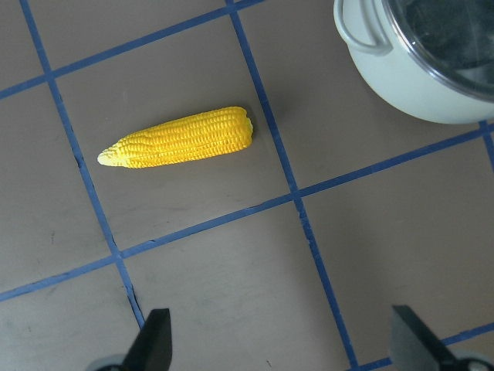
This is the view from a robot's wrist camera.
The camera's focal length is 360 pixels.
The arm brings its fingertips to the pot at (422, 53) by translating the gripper 13.1 centimetres right, 15.2 centimetres up and 14.9 centimetres forward.
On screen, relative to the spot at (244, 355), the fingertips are higher.
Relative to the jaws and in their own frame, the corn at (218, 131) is 4.6 centimetres left, 9.3 centimetres up and 24.5 centimetres forward.
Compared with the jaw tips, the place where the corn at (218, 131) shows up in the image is higher.
